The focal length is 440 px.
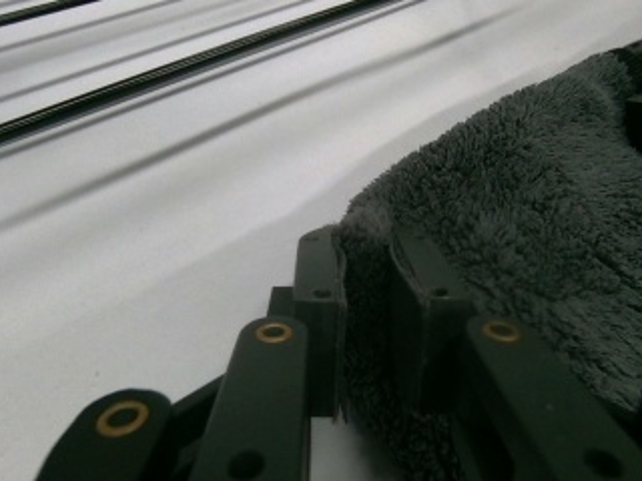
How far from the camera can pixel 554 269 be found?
0.313ft

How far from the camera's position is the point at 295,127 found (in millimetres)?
138

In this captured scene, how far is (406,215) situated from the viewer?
0.317 feet

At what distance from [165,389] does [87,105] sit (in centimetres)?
8.6

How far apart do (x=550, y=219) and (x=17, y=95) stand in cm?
14.8

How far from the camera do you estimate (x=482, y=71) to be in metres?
0.17

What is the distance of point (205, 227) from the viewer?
4.64 inches

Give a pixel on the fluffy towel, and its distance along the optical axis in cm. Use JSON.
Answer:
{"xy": [572, 249], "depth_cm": 9.8}

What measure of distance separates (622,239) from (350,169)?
0.240 ft

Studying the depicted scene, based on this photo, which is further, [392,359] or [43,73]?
[43,73]

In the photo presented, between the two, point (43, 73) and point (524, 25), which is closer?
point (43, 73)

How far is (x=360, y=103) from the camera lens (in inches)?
5.78

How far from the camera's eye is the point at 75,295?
0.10m

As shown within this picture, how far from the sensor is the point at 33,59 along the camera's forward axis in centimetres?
13.1

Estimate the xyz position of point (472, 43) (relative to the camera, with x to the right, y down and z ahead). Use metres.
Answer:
(0.060, -0.078, 0.171)

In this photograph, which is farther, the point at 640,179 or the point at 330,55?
the point at 330,55

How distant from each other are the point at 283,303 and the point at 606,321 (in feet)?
0.23

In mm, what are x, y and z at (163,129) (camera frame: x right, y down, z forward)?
(-47, -33, 129)
